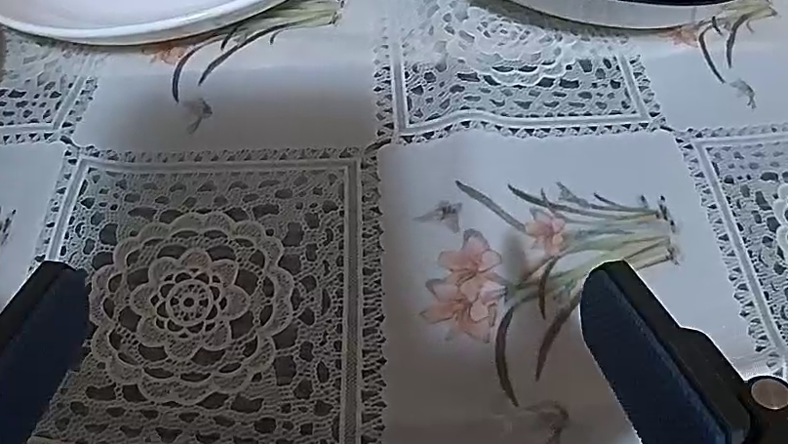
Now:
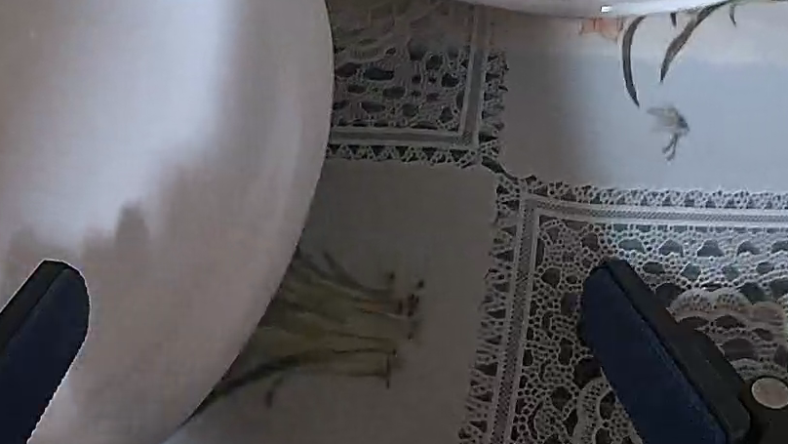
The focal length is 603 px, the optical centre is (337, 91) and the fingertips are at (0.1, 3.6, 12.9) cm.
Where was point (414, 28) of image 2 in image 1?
[46, 66]
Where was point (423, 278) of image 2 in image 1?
[15, 208]
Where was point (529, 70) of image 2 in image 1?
[110, 86]
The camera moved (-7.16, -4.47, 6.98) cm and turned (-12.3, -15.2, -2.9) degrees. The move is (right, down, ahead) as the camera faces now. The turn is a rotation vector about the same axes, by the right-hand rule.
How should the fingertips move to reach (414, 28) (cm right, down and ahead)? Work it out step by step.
In image 1: (46, 66)
Lens distortion: too large to triangulate
Depth by eye ~ 15.8 cm
Right of the camera = (x - centre x) * depth / focal length = (414 - 337) * 15.8 / 603 = 2.0 cm
Down from the camera = (y - centre y) * depth / focal length = (28 - 91) * 15.8 / 603 = -1.7 cm
From the fingertips = (right, down, depth) - fingertips = (2.0, -1.7, 15.8) - (0.1, 3.6, 12.9) = (1.9, -5.3, 2.9) cm
Between the fingers? no
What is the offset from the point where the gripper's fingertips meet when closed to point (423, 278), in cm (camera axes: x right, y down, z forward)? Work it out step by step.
In image 1: (15, 208)
Lens distortion: too large to triangulate
Depth by eye ~ 12.0 cm
Right of the camera ~ 1.8 cm
Down from the camera ~ 3.9 cm
From the fingertips = (right, down, depth) - fingertips = (1.8, 3.9, 12.0) - (0.1, 3.6, 12.9) = (1.7, 0.3, -0.9) cm
Between the fingers? yes
